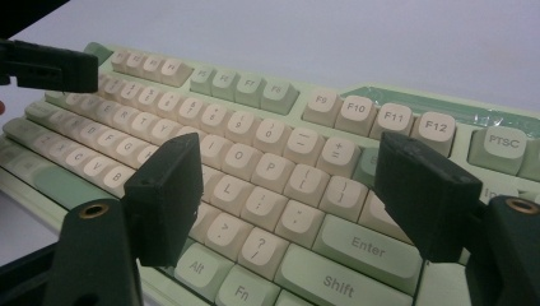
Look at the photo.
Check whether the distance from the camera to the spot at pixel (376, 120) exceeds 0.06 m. yes
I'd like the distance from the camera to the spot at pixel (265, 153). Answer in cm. 14.9 cm
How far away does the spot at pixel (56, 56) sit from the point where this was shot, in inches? 6.4 in
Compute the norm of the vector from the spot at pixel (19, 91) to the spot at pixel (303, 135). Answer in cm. 31.8 cm
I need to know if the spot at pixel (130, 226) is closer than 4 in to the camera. yes
